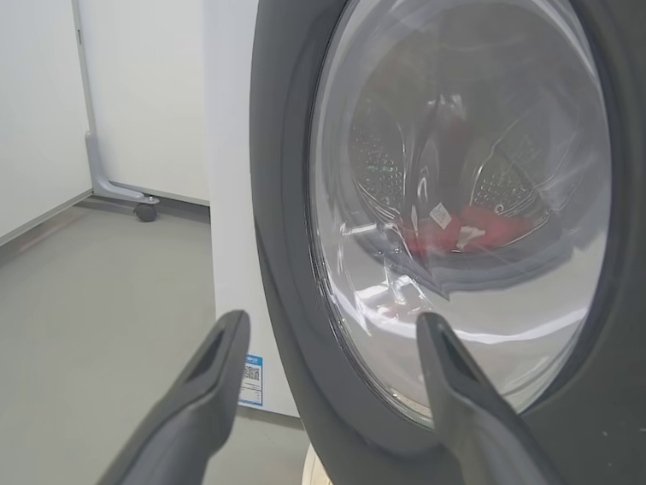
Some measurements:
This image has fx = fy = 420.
Compared with the point at (108, 204), is the point at (106, 435) closer to the camera?
1. No
2. Yes
Answer: 2
What depth would a depth sensor at the camera report for the point at (104, 164)?
1. 563 mm
2. 1151 mm
Answer: 2
Does the point at (238, 42) fall at a range of less than 900 mm from the camera?
1. No
2. Yes
Answer: 2
Measure the point at (238, 42) to the point at (56, 185), straight line.
1. 1660 mm
2. 880 mm
Answer: 2
Tell me how far into the scene the point at (56, 185) sits, measured from the camera.
1. 694 mm
2. 1058 mm
3. 2462 mm
4. 1614 mm
Answer: 2
How far off is the point at (177, 174) from whoever took this picture?
1. 2105 mm
2. 3974 mm
3. 1115 mm
Answer: 3
how far the point at (104, 164) from the point at (177, 174)
1. 33 mm
2. 114 mm
3. 61 mm
4. 213 mm
Answer: 4
